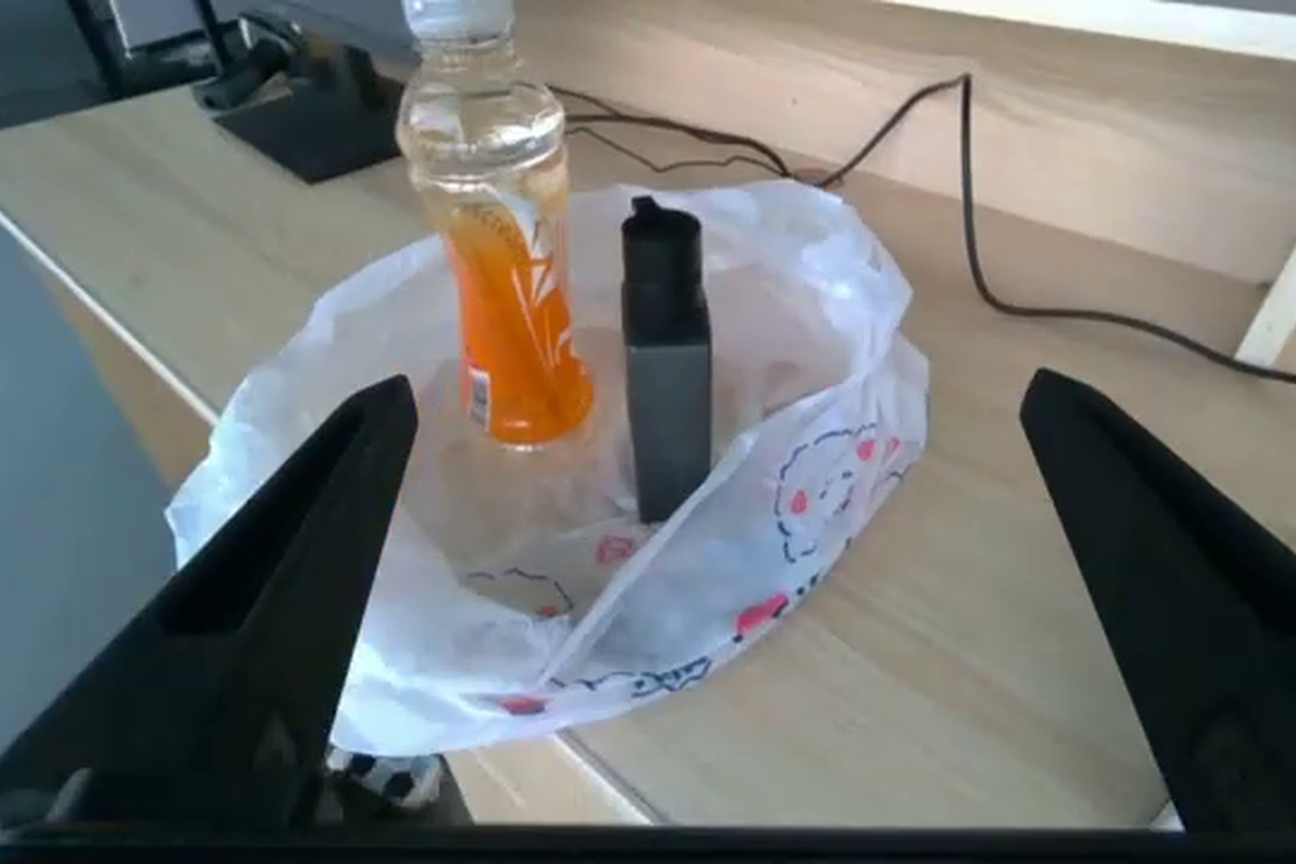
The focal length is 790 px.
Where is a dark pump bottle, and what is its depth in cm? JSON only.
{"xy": [668, 361], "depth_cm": 29.5}
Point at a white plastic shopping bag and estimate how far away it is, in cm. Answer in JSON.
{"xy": [718, 565], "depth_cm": 30.4}
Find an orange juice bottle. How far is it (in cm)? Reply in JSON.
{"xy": [498, 253], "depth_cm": 31.0}
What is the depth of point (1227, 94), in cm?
42.5
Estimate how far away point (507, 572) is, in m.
0.318
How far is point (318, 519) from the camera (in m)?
0.088
